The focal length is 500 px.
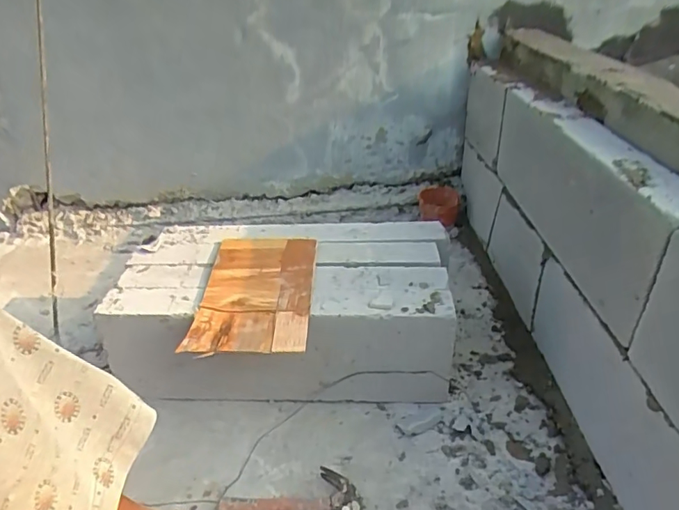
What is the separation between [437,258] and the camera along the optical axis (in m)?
0.933

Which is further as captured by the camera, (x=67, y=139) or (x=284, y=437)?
(x=67, y=139)

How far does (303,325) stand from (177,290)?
0.812ft

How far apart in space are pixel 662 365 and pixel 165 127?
1.201 meters

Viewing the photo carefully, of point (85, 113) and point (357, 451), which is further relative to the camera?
point (85, 113)

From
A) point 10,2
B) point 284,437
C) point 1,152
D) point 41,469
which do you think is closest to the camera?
point 41,469

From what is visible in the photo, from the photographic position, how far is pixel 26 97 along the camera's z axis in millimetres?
1210

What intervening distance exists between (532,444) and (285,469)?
40.1cm

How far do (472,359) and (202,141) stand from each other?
33.26 inches

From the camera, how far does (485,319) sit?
1079 millimetres

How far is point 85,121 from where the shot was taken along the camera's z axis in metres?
1.369

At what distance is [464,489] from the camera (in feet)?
2.506

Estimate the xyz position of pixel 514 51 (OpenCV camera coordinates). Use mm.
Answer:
(379, -441, 1093)

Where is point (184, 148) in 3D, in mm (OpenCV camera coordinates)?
(-413, -282, 1341)

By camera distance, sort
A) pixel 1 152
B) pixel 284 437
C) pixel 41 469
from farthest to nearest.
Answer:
pixel 1 152 > pixel 284 437 > pixel 41 469

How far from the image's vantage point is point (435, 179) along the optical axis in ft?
4.626

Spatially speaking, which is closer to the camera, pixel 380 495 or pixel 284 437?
pixel 380 495

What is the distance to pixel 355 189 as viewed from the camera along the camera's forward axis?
1406 mm

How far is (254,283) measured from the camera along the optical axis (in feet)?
2.807

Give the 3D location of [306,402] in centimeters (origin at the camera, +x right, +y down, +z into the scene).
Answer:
(-5.9, 26.4, 90.7)

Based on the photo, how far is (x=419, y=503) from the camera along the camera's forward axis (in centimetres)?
74.9

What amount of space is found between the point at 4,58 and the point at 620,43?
1.434 metres

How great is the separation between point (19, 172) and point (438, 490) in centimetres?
127.2
